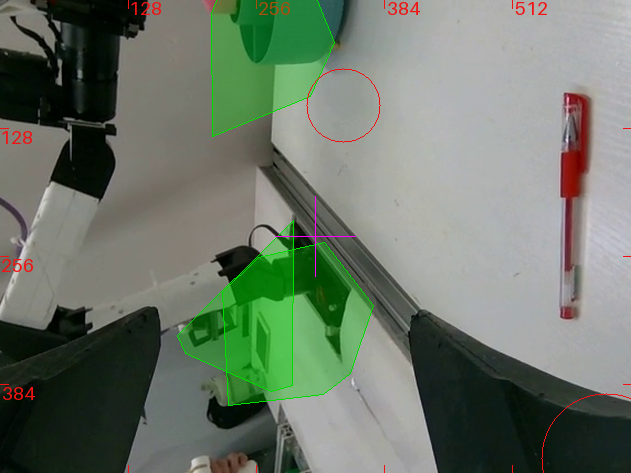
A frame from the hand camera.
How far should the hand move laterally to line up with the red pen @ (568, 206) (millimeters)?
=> right: 181 mm
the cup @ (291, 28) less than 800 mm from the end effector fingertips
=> yep
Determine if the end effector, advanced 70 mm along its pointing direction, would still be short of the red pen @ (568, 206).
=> yep
